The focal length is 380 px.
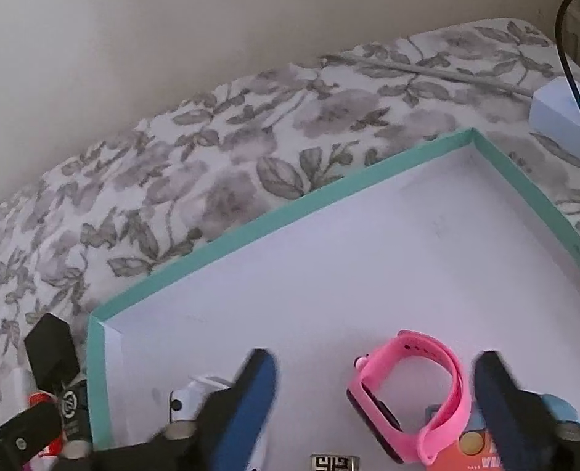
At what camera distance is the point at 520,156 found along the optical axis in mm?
223

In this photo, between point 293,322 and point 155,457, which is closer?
point 155,457

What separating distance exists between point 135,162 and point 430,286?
1.089 feet

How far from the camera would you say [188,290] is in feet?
0.80

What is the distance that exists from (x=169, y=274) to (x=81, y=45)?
0.38m

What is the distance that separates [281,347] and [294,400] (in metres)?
0.03

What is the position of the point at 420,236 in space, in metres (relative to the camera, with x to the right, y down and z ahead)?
(0.076, 0.000, 0.212)

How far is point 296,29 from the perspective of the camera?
41.0 centimetres

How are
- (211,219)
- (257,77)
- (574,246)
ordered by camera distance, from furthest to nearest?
(257,77)
(211,219)
(574,246)

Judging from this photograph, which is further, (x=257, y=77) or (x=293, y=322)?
(x=257, y=77)

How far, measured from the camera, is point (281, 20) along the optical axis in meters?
0.40

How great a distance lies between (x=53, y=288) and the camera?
321mm

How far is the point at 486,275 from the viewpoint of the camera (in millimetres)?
184

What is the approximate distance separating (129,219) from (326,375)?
8.80 inches

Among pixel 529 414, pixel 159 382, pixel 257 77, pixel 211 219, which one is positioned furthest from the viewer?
pixel 257 77

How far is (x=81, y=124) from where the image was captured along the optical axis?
48.5 centimetres

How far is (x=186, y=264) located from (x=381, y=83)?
0.23 m

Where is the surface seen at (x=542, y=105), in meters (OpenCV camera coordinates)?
(0.173, -0.097, 0.214)

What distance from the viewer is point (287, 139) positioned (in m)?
0.31

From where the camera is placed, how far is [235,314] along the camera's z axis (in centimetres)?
22.7

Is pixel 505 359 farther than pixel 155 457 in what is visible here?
Yes

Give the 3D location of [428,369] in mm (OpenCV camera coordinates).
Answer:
(65, 66, 167)

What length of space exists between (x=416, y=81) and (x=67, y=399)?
0.37m
